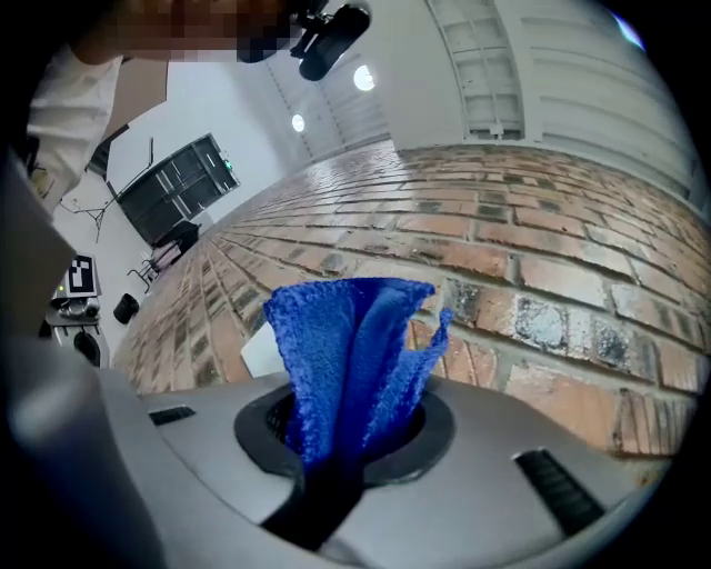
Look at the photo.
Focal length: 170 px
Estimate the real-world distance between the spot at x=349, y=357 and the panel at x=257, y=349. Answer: About 14.7 cm.
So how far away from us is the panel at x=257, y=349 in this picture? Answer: It's 16.5 cm away.
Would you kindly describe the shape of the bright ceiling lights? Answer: Round.
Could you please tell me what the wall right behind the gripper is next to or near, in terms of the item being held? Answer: The brick wall is behind the blue cloth held in the gripper.
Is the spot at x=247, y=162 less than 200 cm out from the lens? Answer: No.
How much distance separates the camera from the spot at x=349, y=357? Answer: I'd say 7.6 cm.
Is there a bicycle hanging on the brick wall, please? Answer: No, there is no bicycle hanging on the brick wall.
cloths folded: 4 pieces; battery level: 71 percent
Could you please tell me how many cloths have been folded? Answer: 4 pieces
